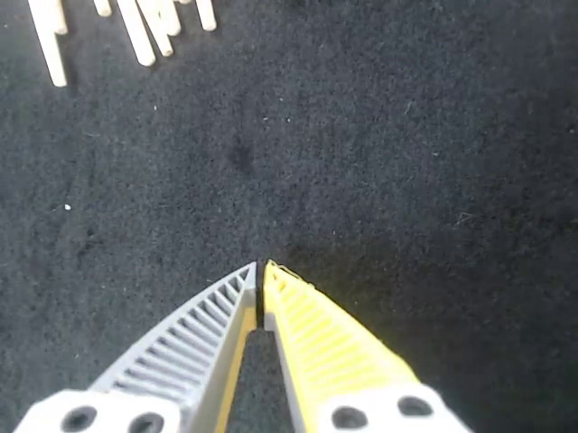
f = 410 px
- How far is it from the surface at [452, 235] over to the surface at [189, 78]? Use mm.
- 116mm
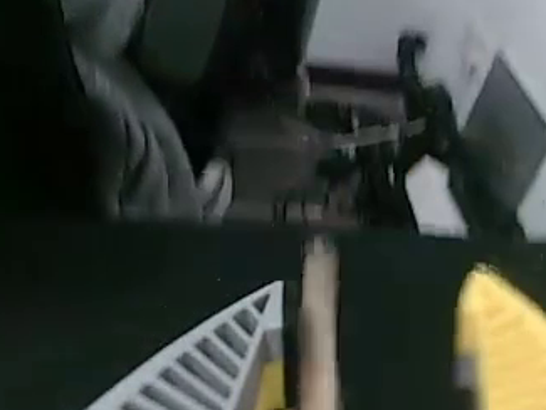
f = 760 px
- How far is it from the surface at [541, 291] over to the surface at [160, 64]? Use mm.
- 434mm
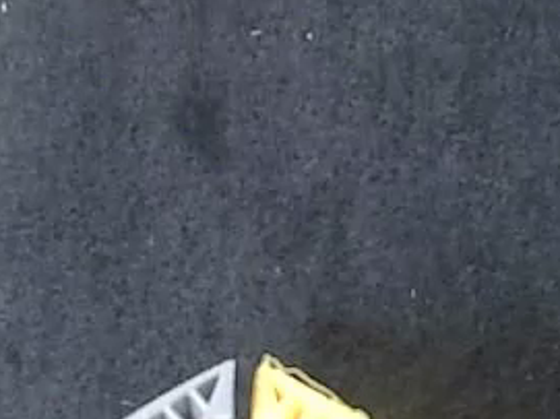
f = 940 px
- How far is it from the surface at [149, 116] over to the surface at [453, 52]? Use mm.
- 51mm
